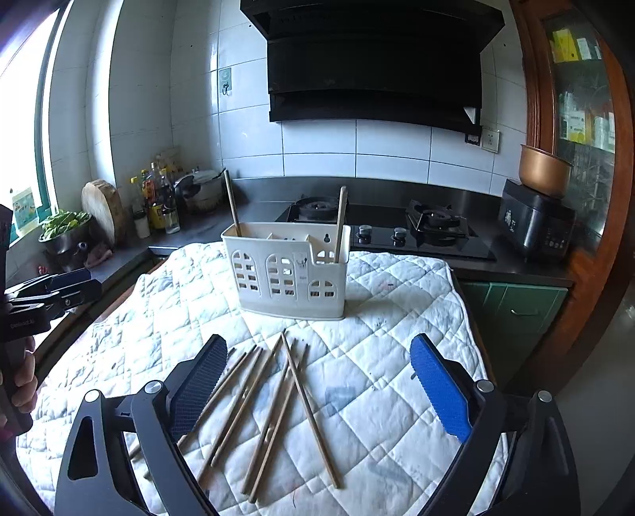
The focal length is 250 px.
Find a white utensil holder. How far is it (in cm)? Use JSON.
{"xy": [287, 271], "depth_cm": 35.9}
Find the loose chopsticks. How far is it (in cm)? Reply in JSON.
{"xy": [276, 395], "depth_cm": 27.1}
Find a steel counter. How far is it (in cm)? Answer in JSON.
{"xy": [206, 232], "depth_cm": 82.3}
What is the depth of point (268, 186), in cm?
108.7
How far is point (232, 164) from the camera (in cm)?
108.2
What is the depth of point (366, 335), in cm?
36.4
